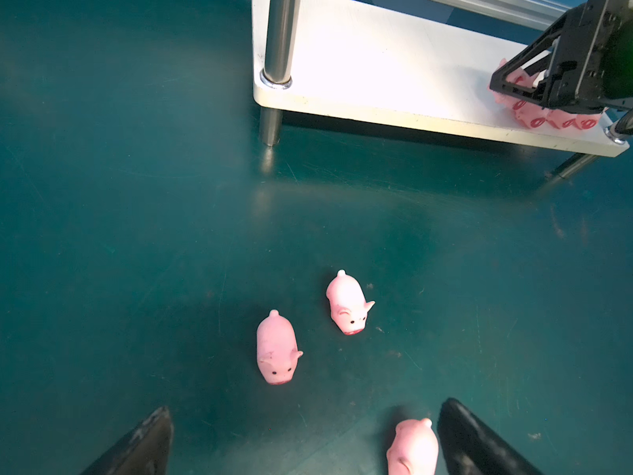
* **farther of the green mat at (93, 206) and pixel (345, 143):** pixel (345, 143)
* **farther of the loose pig at (414, 448) and pixel (598, 303):** pixel (598, 303)
* **farther of pixel (268, 422) and pixel (529, 321):** pixel (529, 321)
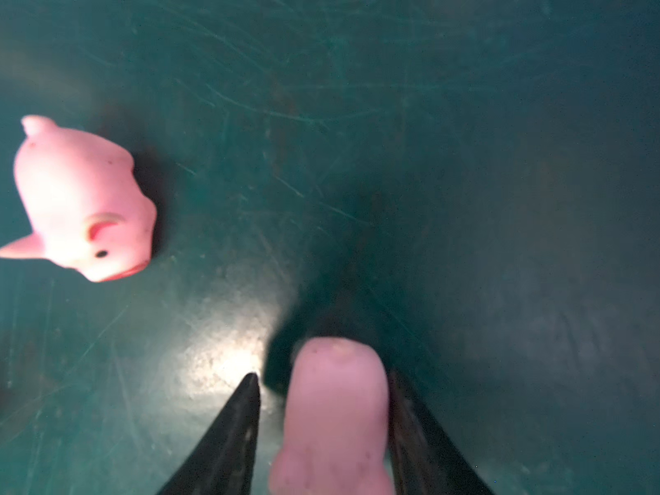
* **farther of pixel (342, 472) and pixel (568, 470):** pixel (568, 470)
* **farther of pixel (218, 362) and the pig at (335, 411):** pixel (218, 362)
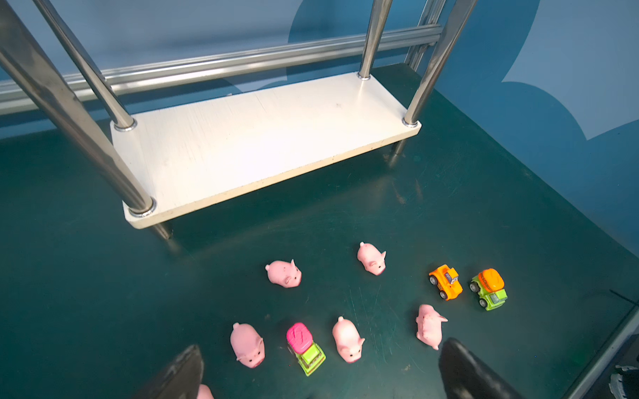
* **farther of the chrome legs at (376, 27) and pixel (533, 170):** pixel (533, 170)
